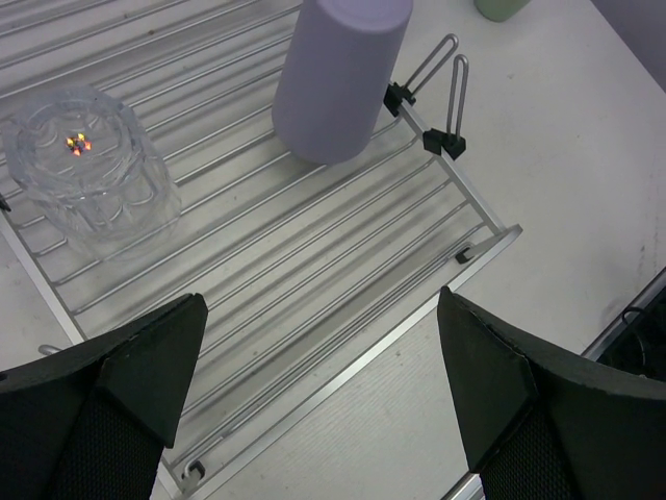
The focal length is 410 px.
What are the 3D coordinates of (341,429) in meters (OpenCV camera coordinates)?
(0.002, 0.144, 0.330)

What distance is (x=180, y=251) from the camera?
1.097 ft

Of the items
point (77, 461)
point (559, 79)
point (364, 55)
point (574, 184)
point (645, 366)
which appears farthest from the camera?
point (559, 79)

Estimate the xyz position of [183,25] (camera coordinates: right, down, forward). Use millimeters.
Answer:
(-151, -221, 389)

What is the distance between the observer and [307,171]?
1.250ft

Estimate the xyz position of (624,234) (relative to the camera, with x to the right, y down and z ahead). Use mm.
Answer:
(323, -21, 454)

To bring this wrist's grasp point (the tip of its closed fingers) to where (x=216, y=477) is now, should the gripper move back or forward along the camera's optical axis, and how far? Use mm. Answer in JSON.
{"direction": "forward", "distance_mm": 75}

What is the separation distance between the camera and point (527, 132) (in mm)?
456

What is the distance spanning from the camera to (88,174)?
0.208 m

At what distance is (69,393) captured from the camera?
7.4 centimetres

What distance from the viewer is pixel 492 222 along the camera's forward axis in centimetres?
33.0

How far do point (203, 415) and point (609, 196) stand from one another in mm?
481

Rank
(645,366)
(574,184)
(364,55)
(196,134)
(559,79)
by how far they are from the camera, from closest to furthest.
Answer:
(364,55), (196,134), (645,366), (574,184), (559,79)

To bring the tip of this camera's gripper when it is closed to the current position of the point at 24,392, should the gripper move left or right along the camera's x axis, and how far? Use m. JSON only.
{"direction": "left", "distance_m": 0.042}

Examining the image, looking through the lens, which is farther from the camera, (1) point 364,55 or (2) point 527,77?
(2) point 527,77

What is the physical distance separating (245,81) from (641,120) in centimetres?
48.8

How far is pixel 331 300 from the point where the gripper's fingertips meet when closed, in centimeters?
20.8

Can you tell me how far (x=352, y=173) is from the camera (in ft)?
1.285

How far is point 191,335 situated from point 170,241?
22.4 centimetres

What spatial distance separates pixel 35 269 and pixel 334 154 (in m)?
0.214

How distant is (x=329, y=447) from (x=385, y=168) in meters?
0.258

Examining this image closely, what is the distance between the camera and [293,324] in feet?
1.126

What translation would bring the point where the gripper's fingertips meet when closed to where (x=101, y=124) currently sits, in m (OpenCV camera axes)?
(-0.119, -0.093, 0.066)

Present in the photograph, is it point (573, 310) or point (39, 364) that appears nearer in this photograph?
point (39, 364)

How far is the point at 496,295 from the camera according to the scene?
395 millimetres

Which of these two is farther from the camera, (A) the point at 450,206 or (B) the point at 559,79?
(B) the point at 559,79

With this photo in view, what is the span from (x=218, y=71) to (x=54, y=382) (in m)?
0.377
